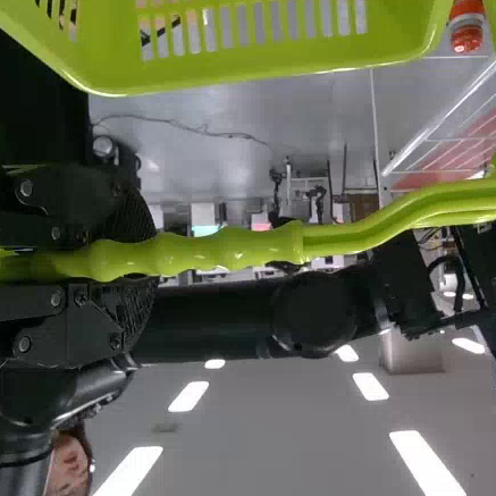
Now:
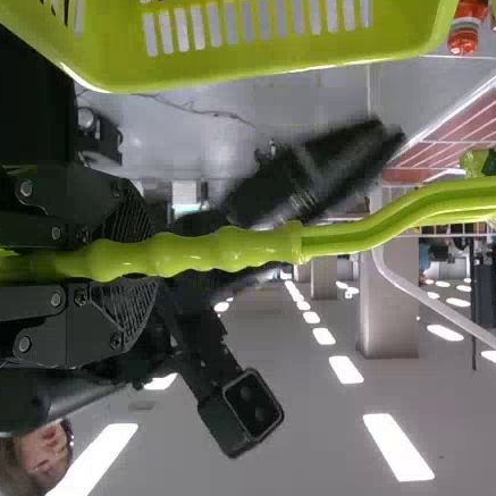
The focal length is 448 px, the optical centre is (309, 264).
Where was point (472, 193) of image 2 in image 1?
moved
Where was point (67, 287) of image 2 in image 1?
on the gripper
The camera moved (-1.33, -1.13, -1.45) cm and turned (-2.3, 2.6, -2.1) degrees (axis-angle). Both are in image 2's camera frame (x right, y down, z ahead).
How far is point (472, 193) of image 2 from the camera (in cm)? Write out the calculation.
Same point in image 1: it moved, so can't triangulate
Depth by eye ≈ 13.9 cm
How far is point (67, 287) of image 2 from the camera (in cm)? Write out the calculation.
Same point in image 1: it moves with the camera, so can't triangulate
Depth by eye ≈ 14.0 cm
